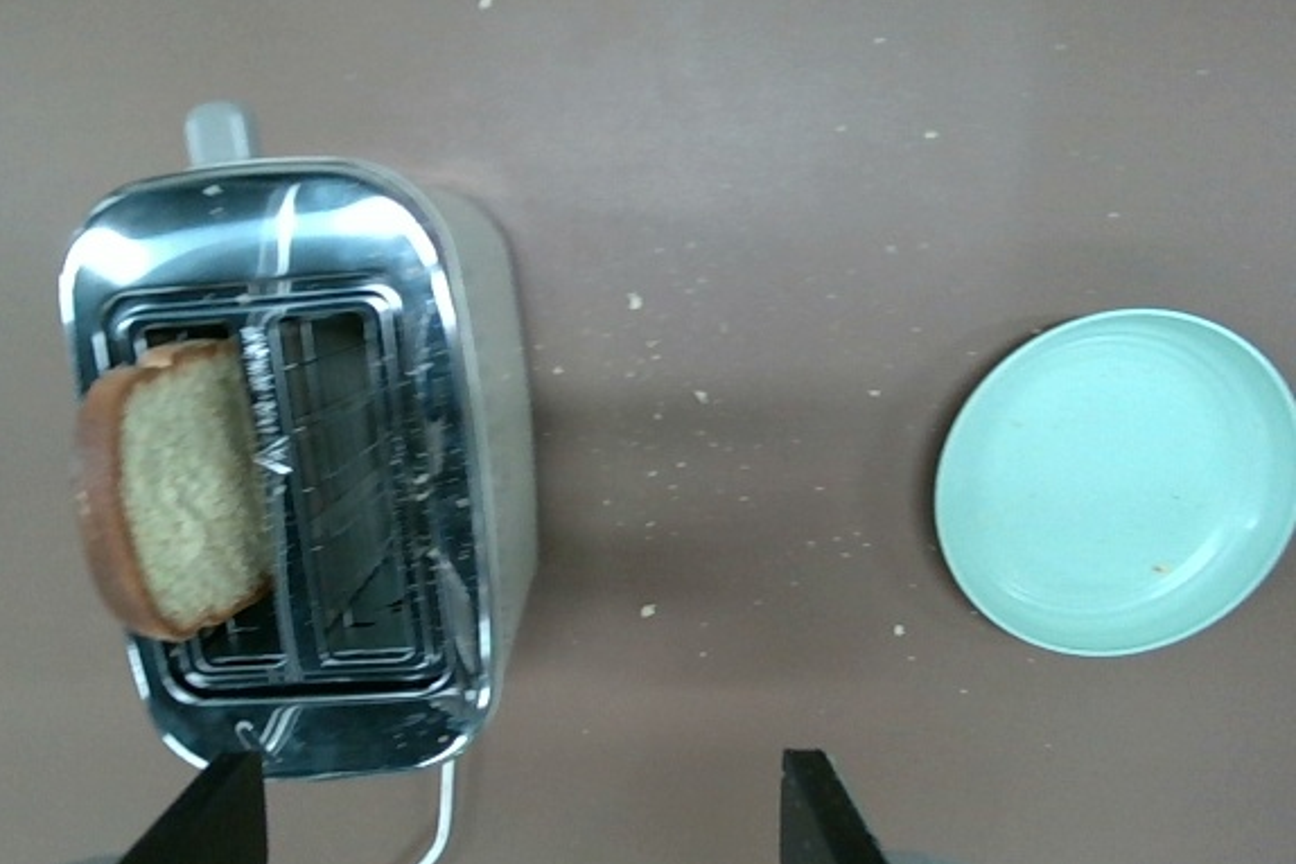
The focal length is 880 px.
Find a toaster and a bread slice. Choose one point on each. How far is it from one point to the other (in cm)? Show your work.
Toaster: at (360, 287), depth ≈ 31.7 cm
Bread slice: at (170, 486), depth ≈ 30.9 cm
Offset in the image plane ≈ 9.7 cm
Depth offset = 31.7 - 30.9 = 0.8 cm
Straight-line distance = sqrt(offset in the image plane^2 + depth offset^2) = sqrt(9.7^2 + 0.8^2) = 9.7 cm
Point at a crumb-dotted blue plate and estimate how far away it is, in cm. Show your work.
Position in the image: (1118, 474)
Edge pixels: (1115, 312), (1115, 655)
Size in pixels = 655 - 312 = 343 px
Actual size ≈ 20.0 cm
Depth = focal length * actual size / size in pixels = 880 * 20.0 / 343 = 51.3 cm
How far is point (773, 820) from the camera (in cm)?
55.8
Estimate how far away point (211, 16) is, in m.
0.473
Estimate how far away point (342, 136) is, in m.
0.483
